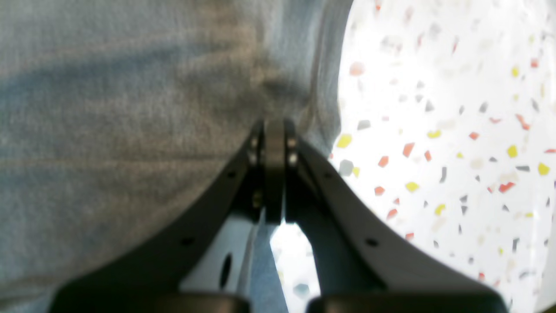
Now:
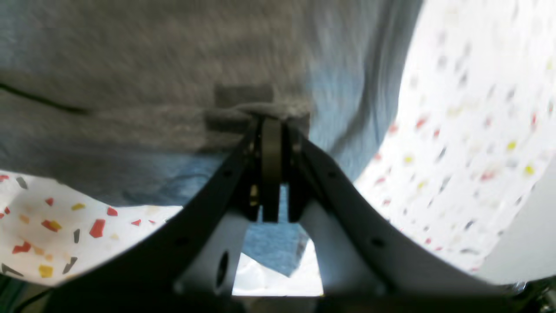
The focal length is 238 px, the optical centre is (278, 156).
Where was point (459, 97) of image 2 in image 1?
[434, 118]
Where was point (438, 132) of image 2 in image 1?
[429, 153]
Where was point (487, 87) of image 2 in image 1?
[456, 104]
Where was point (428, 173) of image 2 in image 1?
[440, 197]
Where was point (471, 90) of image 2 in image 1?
[443, 110]
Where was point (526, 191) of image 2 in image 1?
out of view
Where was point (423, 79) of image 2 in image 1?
[393, 110]
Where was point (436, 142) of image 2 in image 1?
[432, 164]
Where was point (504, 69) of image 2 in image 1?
[464, 86]
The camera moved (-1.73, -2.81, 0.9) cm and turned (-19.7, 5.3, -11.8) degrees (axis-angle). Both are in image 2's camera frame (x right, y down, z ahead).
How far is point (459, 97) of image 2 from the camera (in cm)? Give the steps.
Match in image 1: (434, 118)
Lens distortion: small
Without the rotation = (434, 118) rotated by (19.7, -5.3, 11.8) degrees = (430, 65)
Parallax in y = 65 - 97 = -32 px
Pixels from centre = 65 - 156 = -91 px
Depth = (focal length * move down - pixels from centre * move ahead) / parallax = (238 * (-2.81) - (-91) * 0.9) / (-32) = (-668.78 - (-81.9)) / (-32) = -586.88 / (-32) = 18.3 cm
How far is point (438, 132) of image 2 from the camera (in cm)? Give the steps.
Match in image 1: (429, 153)
Lens distortion: small
Without the rotation = (429, 153) rotated by (19.7, -5.3, 11.8) degrees = (411, 100)
Parallax in y = 100 - 132 = -32 px
Pixels from centre = 100 - 156 = -56 px
Depth = (focal length * move down - pixels from centre * move ahead) / parallax = (238 * (-2.81) - (-56) * 0.9) / (-32) = (-668.78 - (-50.4)) / (-32) = -618.38 / (-32) = 19.3 cm
